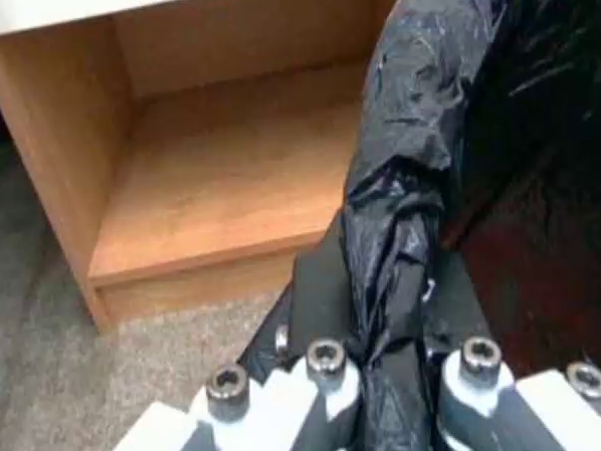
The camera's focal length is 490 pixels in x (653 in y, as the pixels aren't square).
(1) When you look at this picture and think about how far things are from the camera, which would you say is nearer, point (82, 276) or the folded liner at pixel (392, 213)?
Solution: The folded liner at pixel (392, 213).
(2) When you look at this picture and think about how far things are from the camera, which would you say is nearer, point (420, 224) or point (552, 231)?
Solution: Point (420, 224).
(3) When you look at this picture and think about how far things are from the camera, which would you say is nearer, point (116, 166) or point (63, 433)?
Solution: Point (63, 433).
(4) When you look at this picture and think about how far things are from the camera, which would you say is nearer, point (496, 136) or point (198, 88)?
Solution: Point (496, 136).
